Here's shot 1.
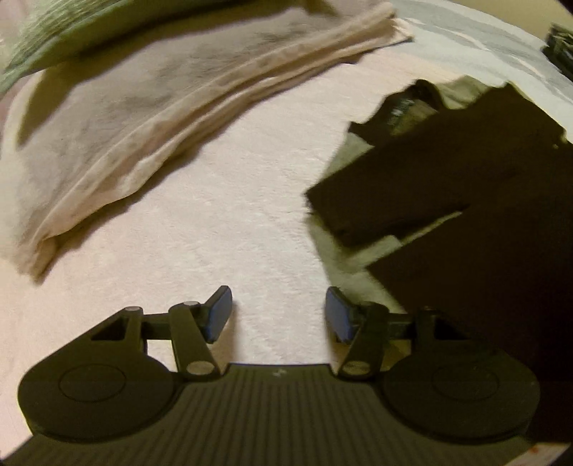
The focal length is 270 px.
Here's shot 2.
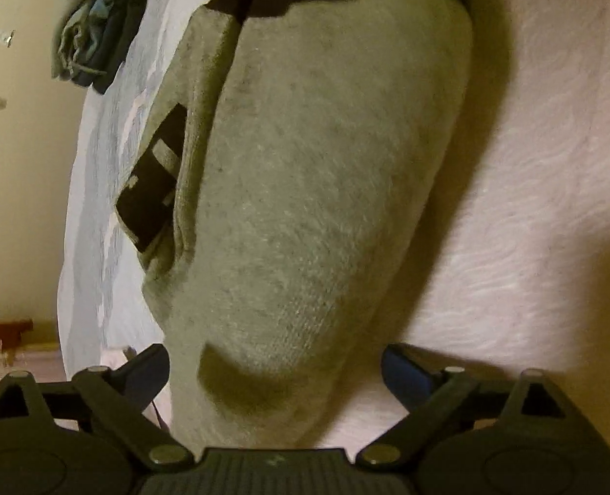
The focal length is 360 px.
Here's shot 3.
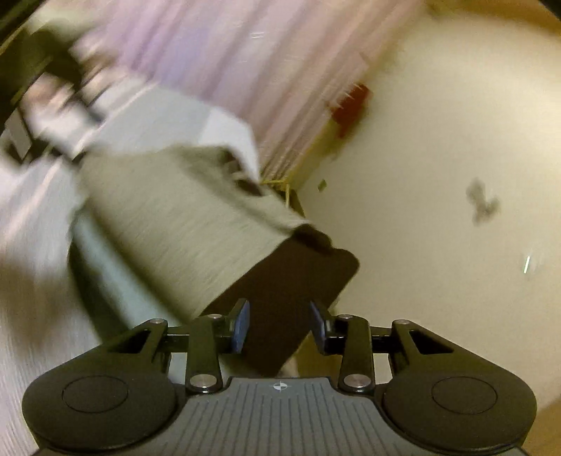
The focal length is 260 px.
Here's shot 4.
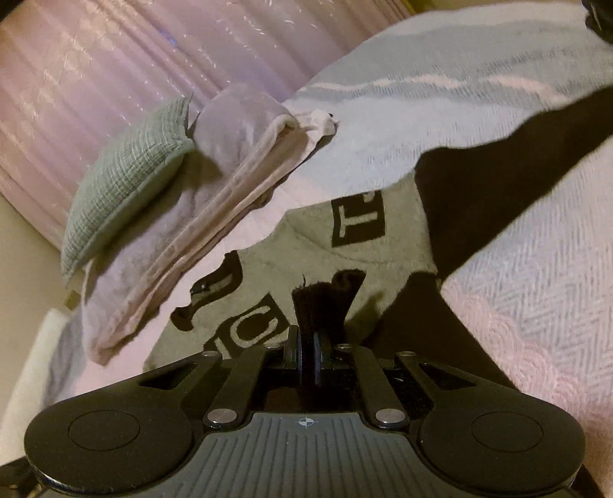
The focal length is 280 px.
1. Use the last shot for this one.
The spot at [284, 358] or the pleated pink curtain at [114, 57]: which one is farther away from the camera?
the pleated pink curtain at [114, 57]
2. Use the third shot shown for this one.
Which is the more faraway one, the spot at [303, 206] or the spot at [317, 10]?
the spot at [303, 206]
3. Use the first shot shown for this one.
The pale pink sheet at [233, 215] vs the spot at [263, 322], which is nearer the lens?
the spot at [263, 322]
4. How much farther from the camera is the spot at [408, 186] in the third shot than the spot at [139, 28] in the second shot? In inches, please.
23.9 inches
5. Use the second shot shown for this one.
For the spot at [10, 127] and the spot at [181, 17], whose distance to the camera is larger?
the spot at [10, 127]
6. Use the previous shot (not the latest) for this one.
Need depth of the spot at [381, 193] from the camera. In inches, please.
about 48.7 inches
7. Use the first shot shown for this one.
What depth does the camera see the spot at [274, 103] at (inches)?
about 12.0 inches
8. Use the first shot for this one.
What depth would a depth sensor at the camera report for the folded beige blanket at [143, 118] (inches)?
about 8.9 inches
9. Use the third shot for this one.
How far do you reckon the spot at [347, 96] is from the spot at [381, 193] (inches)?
about 26.1 inches
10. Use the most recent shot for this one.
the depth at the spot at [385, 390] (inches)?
about 2.5 inches
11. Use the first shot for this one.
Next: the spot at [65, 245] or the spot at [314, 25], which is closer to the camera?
the spot at [65, 245]
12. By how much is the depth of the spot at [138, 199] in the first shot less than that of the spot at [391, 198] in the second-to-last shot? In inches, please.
36.5 inches
